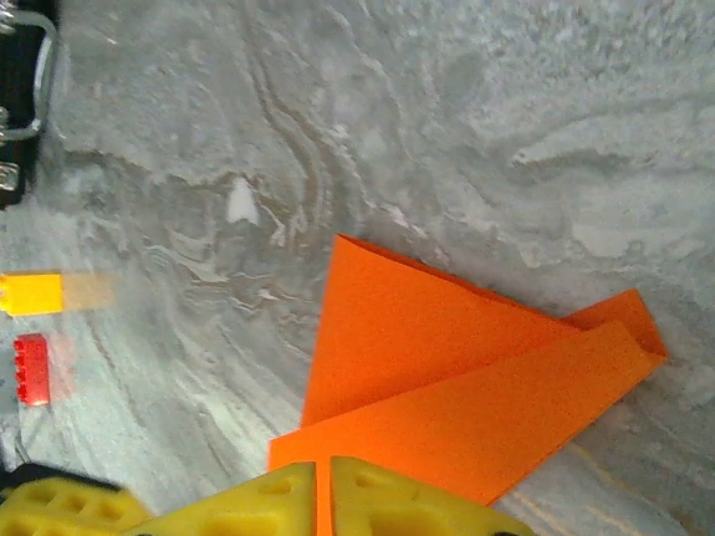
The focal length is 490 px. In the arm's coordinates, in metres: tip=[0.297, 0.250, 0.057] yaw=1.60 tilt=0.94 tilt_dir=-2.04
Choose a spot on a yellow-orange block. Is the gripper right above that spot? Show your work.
Yellow-orange block: pixel (31, 292)
Where the gripper would land: (430, 442)
Error right in the image ≈ -0.374 m
Error up in the image ≈ 0.032 m
Image right, in the arm's axes = (cos(yaw), sin(yaw)) = (cos(1.60), sin(1.60)) = (-0.029, 1.000)
Image up, in the arm's axes = (-sin(yaw), cos(yaw)) = (-1.000, -0.029)
Move = error right * image right + error up * image up = -0.374 * (-0.029, 1.000) + 0.032 * (-1.000, -0.029) = (-0.021, -0.375) m
Goal = tip + move = (0.297, 0.250) + (-0.021, -0.375) = (0.276, -0.125) m
Length of the move = sqrt((-0.021)^2 + (-0.375)^2) = 0.376 m
Lined up (within 0.02 m)? 0.376 >= 0.02, so no
